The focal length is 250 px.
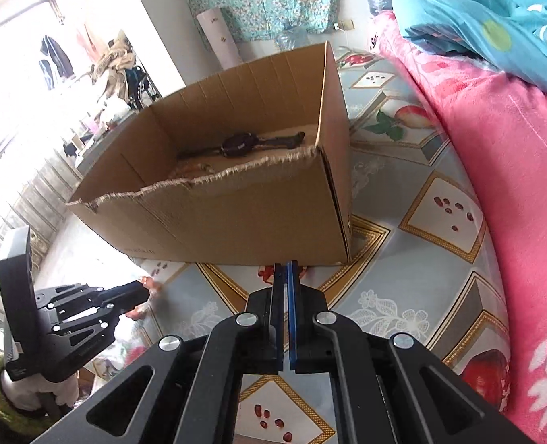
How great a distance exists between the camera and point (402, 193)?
0.191 m

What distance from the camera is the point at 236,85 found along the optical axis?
0.296m

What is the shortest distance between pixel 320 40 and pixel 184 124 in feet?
6.308

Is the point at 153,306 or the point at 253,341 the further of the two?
the point at 153,306

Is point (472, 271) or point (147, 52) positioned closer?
point (472, 271)

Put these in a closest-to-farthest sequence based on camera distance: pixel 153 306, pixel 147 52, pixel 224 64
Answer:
1. pixel 153 306
2. pixel 147 52
3. pixel 224 64

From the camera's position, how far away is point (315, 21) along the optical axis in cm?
147.3

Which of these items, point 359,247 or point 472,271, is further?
point 359,247

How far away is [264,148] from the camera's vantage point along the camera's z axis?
0.320m

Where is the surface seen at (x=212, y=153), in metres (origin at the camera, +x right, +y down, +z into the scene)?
(-0.095, -0.105, 0.363)

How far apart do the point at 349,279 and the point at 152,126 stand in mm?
367

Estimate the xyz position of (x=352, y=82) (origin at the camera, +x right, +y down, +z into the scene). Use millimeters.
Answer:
(136, -242, 366)

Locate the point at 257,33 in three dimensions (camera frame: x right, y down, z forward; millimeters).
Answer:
(-157, -1594, 1657)

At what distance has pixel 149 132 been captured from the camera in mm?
344

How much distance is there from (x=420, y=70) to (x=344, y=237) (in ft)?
1.189

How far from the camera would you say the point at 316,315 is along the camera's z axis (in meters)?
0.081

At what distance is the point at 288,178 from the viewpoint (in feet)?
0.396

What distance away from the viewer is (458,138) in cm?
20.5

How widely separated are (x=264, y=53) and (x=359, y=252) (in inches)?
87.25

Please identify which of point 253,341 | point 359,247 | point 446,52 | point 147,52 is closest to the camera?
point 253,341

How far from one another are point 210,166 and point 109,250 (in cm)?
20.9

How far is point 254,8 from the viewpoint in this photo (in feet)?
4.800

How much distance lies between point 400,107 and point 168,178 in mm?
359
